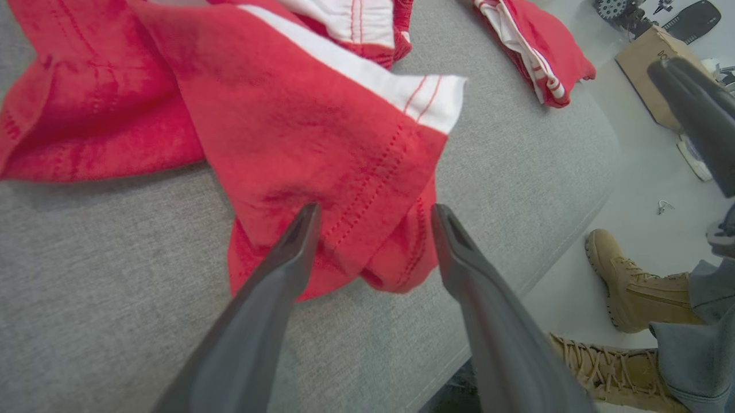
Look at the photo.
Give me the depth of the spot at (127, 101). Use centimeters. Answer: 9.9 centimeters
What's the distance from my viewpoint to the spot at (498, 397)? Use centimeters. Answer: 5.7 centimeters
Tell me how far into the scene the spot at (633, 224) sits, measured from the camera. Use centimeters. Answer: 106.4 centimeters
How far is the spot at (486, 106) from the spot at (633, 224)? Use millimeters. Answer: 1256 millimeters
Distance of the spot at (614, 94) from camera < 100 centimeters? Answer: no
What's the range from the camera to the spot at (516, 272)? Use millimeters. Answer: 214 millimeters
